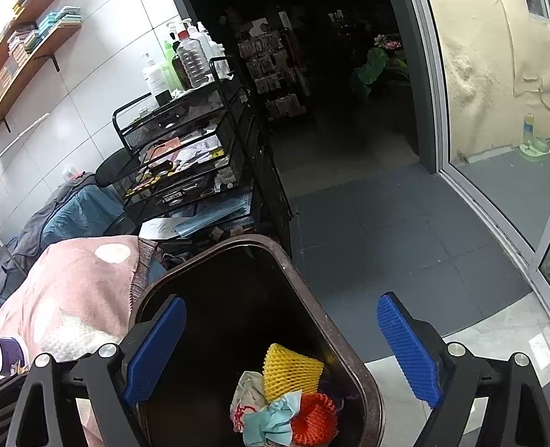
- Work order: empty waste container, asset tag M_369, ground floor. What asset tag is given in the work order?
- The asset tag is M_369.
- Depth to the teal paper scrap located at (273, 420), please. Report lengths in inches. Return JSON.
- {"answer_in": 11.1}
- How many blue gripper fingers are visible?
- Two blue gripper fingers are visible.
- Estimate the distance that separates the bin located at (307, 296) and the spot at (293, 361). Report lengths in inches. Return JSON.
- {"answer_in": 7.1}
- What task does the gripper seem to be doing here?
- It seems to be putting crumpled items into a dark bin or taking them out.
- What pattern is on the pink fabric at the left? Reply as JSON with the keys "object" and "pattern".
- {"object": "pink fabric", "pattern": "pale polka dots"}
